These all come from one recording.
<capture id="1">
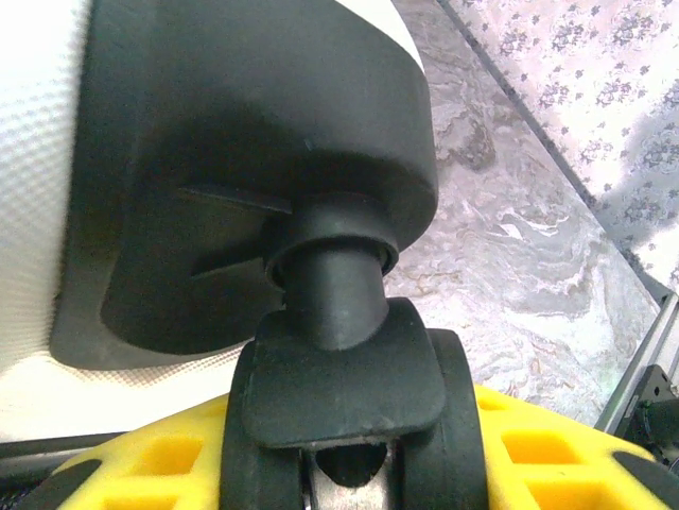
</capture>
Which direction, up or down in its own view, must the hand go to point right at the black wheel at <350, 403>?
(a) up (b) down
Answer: a
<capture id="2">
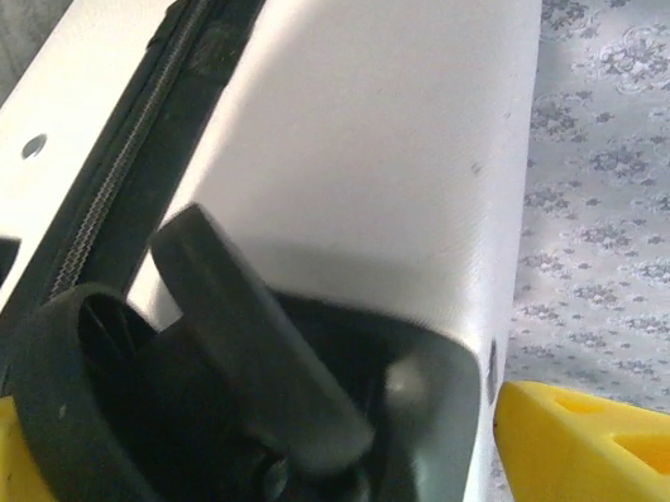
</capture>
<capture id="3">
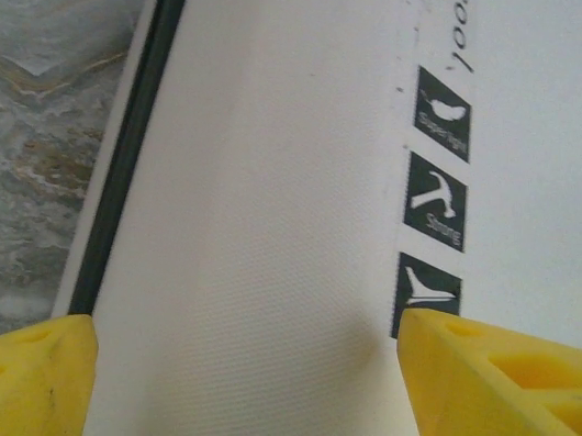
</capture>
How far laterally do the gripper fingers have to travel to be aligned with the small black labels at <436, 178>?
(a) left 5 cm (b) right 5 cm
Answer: b
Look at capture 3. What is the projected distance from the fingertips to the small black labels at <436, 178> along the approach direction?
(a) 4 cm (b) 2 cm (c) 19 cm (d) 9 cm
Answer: a
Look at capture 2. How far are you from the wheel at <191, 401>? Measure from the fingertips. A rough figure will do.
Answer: 2 cm
